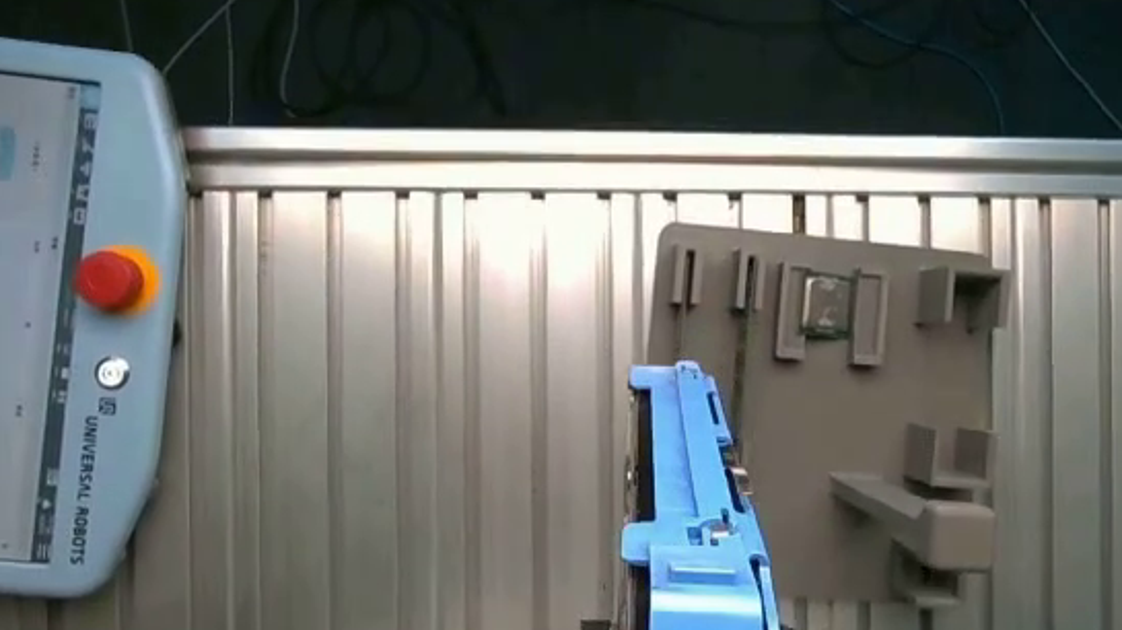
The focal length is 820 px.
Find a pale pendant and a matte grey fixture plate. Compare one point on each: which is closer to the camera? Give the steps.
Pale pendant: pixel (64, 311), depth: about 43.6 cm
Matte grey fixture plate: pixel (847, 433), depth: about 49.6 cm
Comparison: 43.6 < 49.6
Closer to the camera: pale pendant
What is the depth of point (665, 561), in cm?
12.8
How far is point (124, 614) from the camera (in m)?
0.471
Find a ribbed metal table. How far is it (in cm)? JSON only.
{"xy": [437, 456], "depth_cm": 48.5}
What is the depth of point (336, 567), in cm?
48.0
